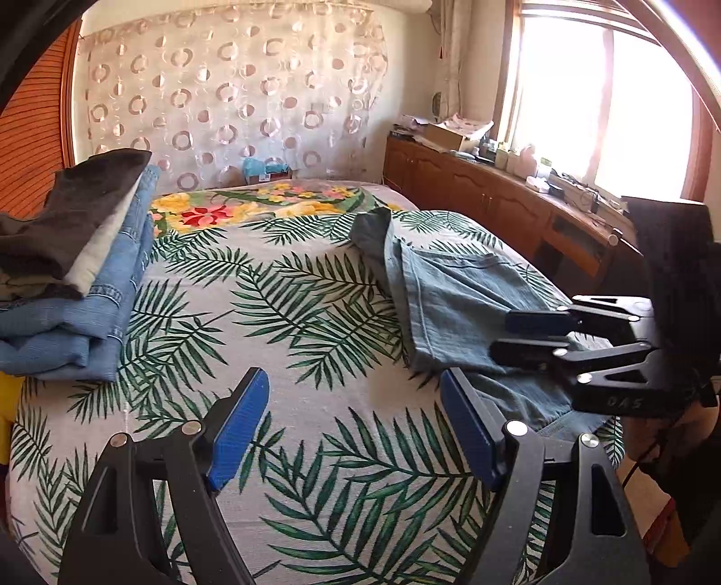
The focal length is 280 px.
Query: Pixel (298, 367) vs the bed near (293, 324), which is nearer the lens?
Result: Pixel (298, 367).
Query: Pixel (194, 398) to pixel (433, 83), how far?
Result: 2603 mm.
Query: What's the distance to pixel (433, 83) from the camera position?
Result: 1740 mm.
